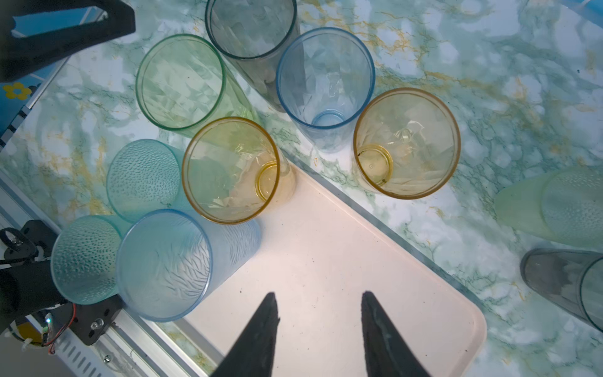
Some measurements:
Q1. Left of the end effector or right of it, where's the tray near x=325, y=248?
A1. Right.

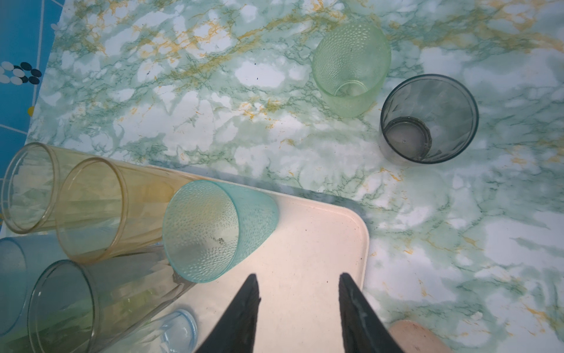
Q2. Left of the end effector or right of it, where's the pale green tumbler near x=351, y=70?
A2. Right.

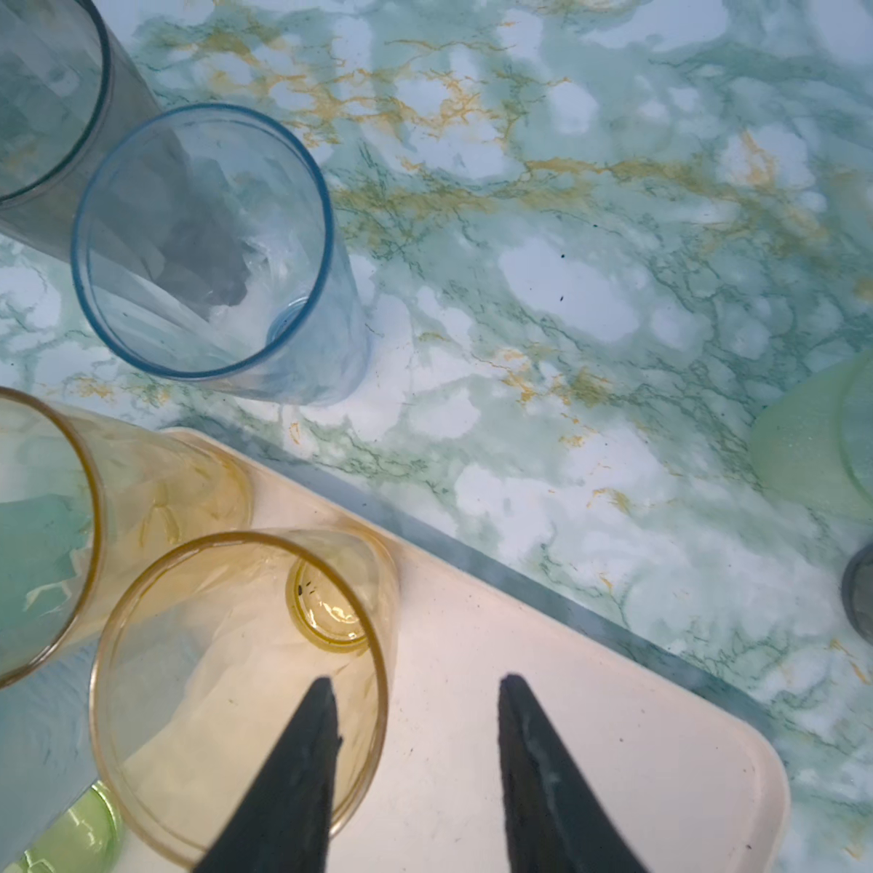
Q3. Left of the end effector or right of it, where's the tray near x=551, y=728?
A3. Right.

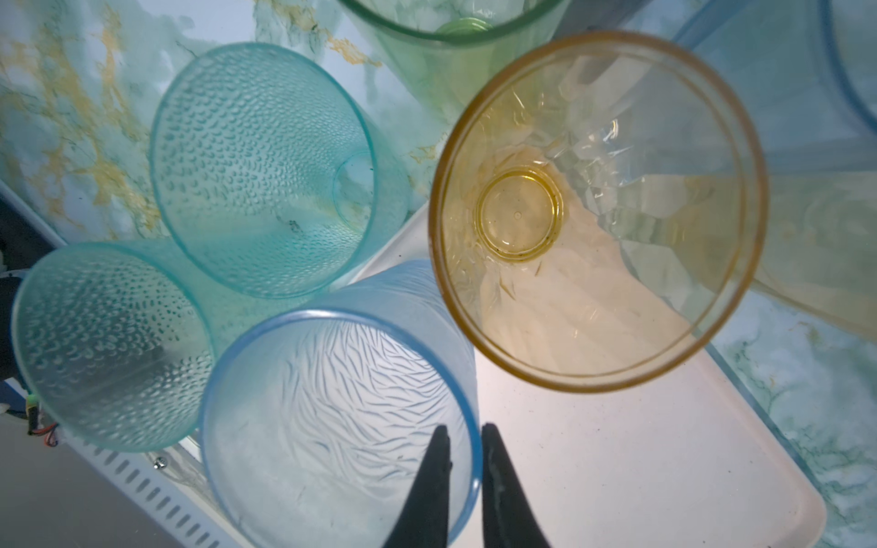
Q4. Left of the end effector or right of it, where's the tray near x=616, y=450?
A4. Right.

